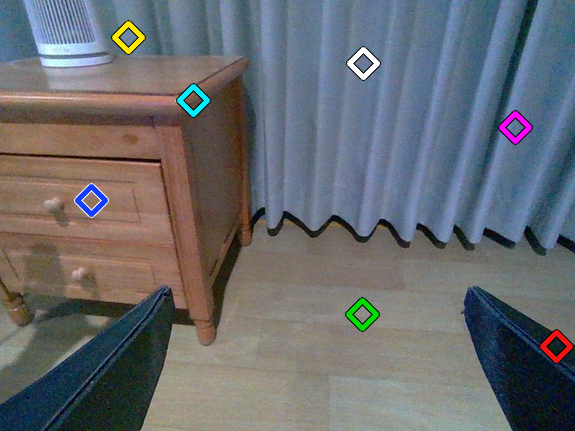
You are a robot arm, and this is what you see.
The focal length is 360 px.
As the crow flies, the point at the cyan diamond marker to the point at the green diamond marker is 58.8 centimetres.
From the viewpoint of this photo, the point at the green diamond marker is 81.5 centimetres away.
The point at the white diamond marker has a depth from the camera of 82.7 centimetres.
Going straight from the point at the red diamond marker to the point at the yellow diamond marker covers 98.8 centimetres.
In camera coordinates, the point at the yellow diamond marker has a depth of 83.6 centimetres.
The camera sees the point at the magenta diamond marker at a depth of 86.7 centimetres.
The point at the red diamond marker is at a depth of 7.5 centimetres.
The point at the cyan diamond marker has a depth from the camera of 47.2 centimetres.
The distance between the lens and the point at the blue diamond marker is 55.5 centimetres.
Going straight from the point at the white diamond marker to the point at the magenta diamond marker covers 40.7 centimetres.
